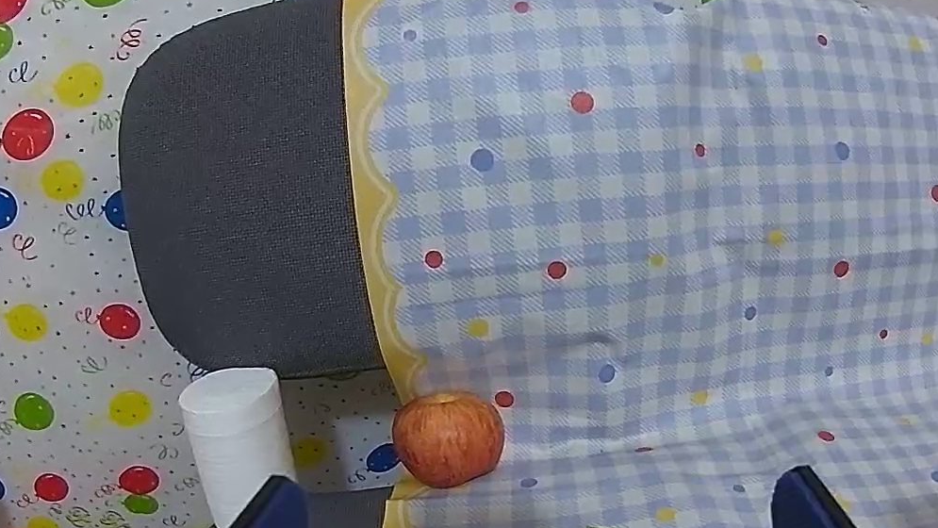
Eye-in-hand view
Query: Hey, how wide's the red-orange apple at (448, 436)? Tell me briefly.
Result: Somewhere near 7.9 centimetres.
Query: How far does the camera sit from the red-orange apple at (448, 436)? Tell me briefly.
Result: About 39.7 centimetres.
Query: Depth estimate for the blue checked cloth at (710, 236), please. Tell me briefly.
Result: Approximately 42.1 centimetres.
